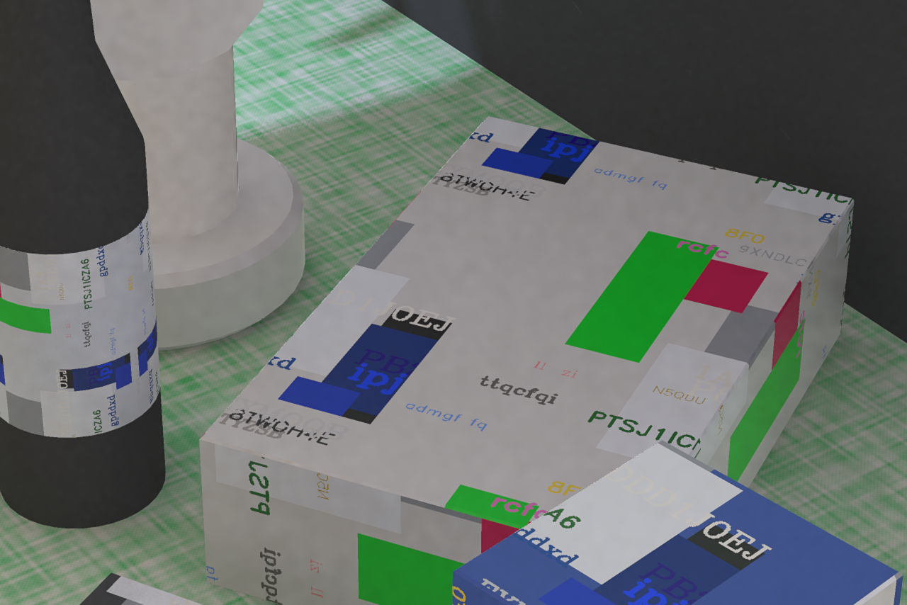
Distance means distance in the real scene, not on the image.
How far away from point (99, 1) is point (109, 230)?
0.114 metres

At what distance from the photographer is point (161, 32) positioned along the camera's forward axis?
3.315 feet

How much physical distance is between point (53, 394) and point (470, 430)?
0.476 feet

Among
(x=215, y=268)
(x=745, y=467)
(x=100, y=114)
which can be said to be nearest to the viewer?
(x=100, y=114)

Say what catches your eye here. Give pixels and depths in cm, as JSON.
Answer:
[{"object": "box", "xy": [519, 362], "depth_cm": 96.2}]

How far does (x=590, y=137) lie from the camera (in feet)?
3.997

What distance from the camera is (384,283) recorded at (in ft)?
3.291

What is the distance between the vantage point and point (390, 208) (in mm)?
1167

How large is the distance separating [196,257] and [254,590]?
0.554 feet

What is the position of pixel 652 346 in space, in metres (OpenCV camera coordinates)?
(0.070, 0.015, 0.971)

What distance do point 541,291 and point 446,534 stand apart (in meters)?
0.132

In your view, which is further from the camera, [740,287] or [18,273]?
[740,287]

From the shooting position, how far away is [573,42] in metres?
1.206

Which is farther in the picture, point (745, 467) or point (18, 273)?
point (745, 467)

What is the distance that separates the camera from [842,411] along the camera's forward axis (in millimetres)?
1046

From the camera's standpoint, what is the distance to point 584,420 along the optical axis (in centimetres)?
93.3

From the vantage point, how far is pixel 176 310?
41.91 inches

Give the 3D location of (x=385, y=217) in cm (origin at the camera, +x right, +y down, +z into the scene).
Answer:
(-2.8, -3.5, 116.1)
